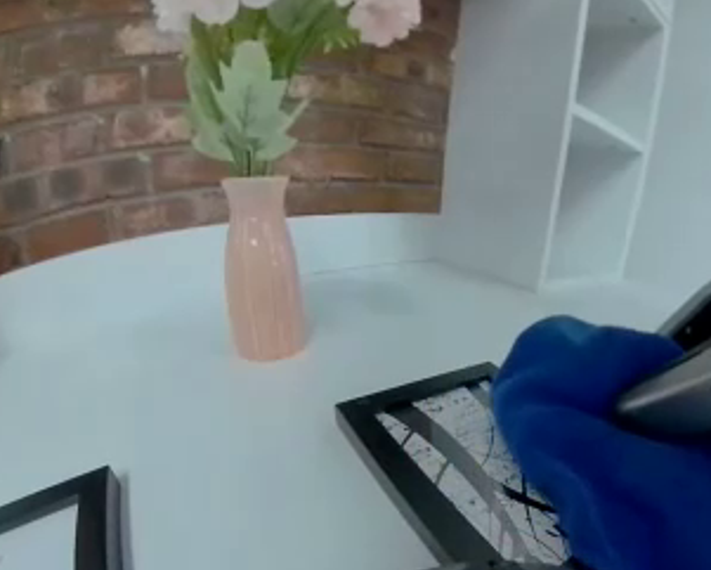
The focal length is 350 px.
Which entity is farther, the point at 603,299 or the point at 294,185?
the point at 294,185

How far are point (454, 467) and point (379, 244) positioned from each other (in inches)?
18.72

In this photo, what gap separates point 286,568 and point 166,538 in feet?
0.192

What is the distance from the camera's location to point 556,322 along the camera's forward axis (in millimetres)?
159

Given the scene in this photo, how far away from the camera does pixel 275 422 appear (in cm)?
20.4

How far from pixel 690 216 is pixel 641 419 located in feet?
2.211

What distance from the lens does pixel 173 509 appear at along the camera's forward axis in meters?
0.145

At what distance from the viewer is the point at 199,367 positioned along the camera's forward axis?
28.0 centimetres

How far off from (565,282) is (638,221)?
29.3 centimetres

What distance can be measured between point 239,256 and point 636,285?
0.652 m

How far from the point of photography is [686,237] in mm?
510

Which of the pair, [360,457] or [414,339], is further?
[414,339]

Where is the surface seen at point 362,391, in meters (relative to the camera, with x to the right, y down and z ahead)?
(0.003, 0.068, 0.229)

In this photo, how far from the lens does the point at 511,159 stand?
1.562 ft

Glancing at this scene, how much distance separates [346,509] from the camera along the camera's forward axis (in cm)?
13.5

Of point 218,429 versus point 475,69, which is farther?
point 475,69

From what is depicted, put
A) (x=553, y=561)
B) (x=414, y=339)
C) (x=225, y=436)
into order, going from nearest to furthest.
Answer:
(x=553, y=561)
(x=225, y=436)
(x=414, y=339)

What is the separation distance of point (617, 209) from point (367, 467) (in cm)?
67.0

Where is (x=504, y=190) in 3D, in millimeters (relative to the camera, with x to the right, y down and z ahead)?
(202, -145, 493)

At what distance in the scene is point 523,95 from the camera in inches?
17.60

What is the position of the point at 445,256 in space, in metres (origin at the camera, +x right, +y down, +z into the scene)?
(0.152, -0.053, 0.624)

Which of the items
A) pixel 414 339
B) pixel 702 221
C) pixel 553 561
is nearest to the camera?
pixel 553 561

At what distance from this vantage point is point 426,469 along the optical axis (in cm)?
14.1
